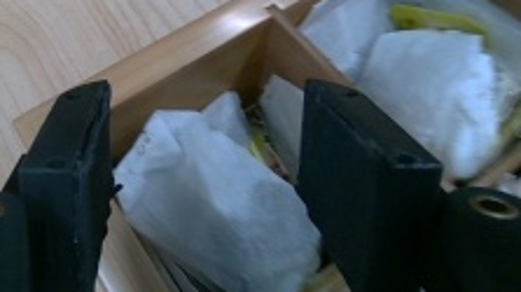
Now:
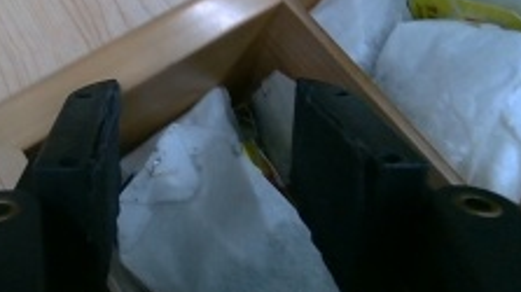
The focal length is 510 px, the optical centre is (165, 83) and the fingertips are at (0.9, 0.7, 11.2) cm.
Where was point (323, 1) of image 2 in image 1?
[309, 17]
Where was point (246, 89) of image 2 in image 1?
[255, 94]
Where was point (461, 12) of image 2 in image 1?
[431, 22]
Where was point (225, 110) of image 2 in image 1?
[235, 111]
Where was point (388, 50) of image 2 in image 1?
[373, 57]
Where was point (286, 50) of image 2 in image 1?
[281, 58]
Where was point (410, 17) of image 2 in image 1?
[391, 29]
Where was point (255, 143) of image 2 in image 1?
[264, 139]
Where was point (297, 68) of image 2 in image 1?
[292, 73]
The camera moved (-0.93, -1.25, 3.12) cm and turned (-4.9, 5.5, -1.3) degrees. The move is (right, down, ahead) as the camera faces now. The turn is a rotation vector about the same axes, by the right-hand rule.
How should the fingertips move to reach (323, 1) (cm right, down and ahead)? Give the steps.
In image 1: (309, 17)
Lens distortion: small
Corrected for the turn = (309, 17) rotated by (4.9, -5.5, 1.3) degrees = (261, -23)
Parallax in x = 261 − 323 = -62 px
Pixels from centre = 261 − 165 = 96 px
Depth = (focal length × move right − pixels from centre × move ahead) ÷ parallax = (510 × (-0.93) − 96 × 3.12) ÷ (-62) = (-474.3 − 299.52) ÷ (-62) = -773.82 ÷ (-62) = 12.5 cm
Right of the camera = (x − centre x) × depth ÷ focal length = (323 − 165) × 12.5 ÷ 510 = 3.9 cm
Down from the camera = (y − centre y) × depth ÷ focal length = (1 − 83) × 12.5 ÷ 510 = -2.0 cm
From the fingertips = (right, down, depth) − fingertips = (3.9, -2.0, 12.5) − (0.9, 0.7, 11.2) = (3.0, -2.7, 1.3) cm
Between the fingers? no
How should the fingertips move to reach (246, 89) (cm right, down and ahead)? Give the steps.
In image 1: (255, 94)
Lens distortion: small
Corrected for the turn = (255, 94) rotated by (4.9, -5.5, 1.3) degrees = (206, 52)
Parallax in x = 206 − 246 = -40 px
Pixels from centre = 206 − 165 = 41 px
Depth = (focal length × move right − pixels from centre × move ahead) ÷ parallax = (510 × (-0.93) − 41 × 3.12) ÷ (-40) = (-474.3 − 127.92) ÷ (-40) = -602.22 ÷ (-40) = 15.1 cm
Right of the camera = (x − centre x) × depth ÷ focal length = (246 − 165) × 15.1 ÷ 510 = 2.4 cm
Down from the camera = (y − centre y) × depth ÷ focal length = (89 − 83) × 15.1 ÷ 510 = 0.2 cm
From the fingertips = (right, down, depth) − fingertips = (2.4, 0.2, 15.1) − (0.9, 0.7, 11.2) = (1.5, -0.5, 3.9) cm
Between the fingers? no
